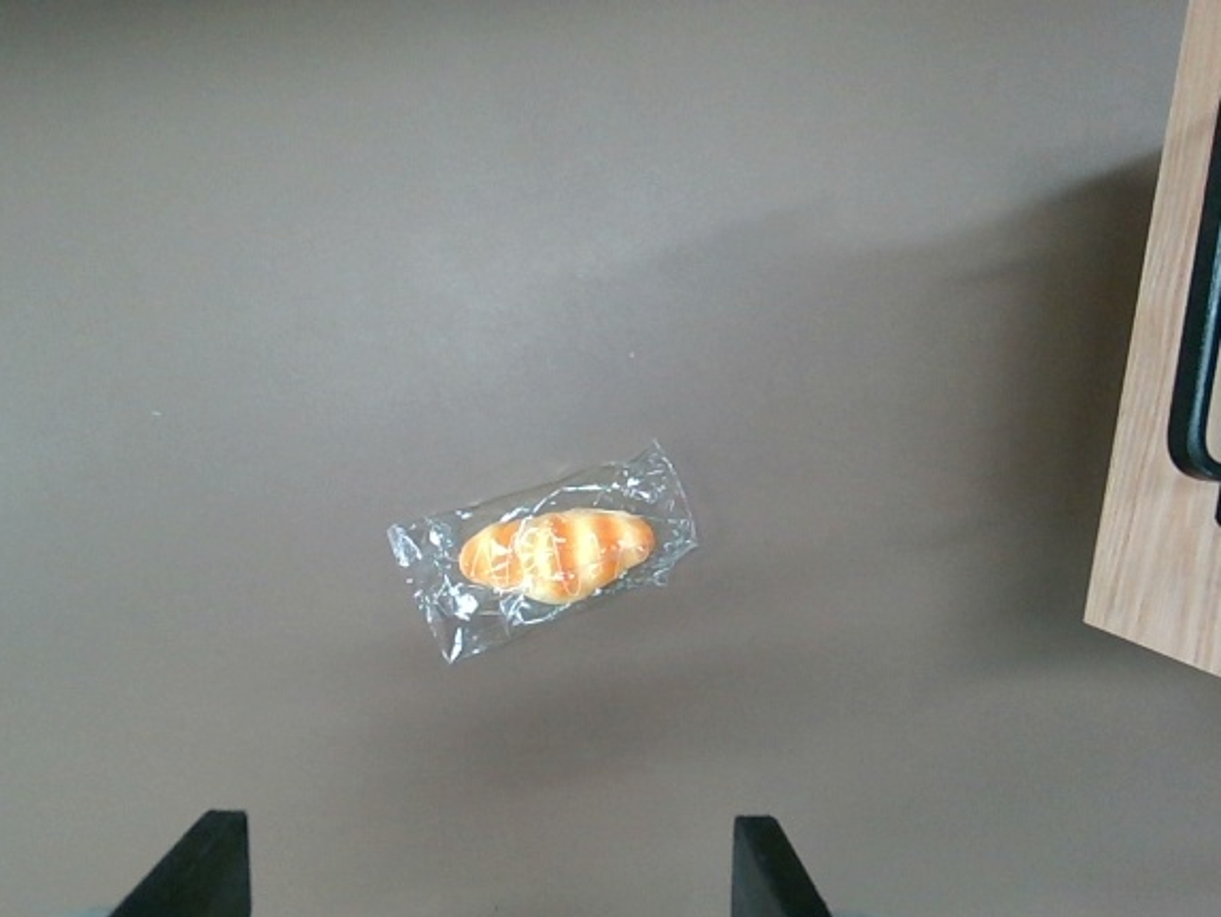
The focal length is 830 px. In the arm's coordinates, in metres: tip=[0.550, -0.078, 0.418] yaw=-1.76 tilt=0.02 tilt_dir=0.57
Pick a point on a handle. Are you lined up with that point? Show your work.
Handle: pixel (1185, 415)
Spot straight below the gripper: (533, 511)
Offset right in the picture ≈ 0.288 m
Offset up in the picture ≈ 0.065 m
Picture right, in the arm's axes = (cos(yaw), sin(yaw)) = (cos(-1.76), sin(-1.76)) = (-0.188, -0.982)
Picture up, in the arm's axes = (-sin(yaw), cos(yaw)) = (0.982, -0.188)
Move = offset right * picture right + offset up * picture up = 0.288 * (-0.188, -0.982) + 0.065 * (0.982, -0.188) = (0.010, -0.295) m
New position = tip + move = (0.550, -0.078) + (0.010, -0.295) = (0.560, -0.373) m
Distance to move = sqrt(0.010^2 + (-0.295)^2) = 0.295 m
Lined up (within 0.02 m)? 0.295 >= 0.02, so no
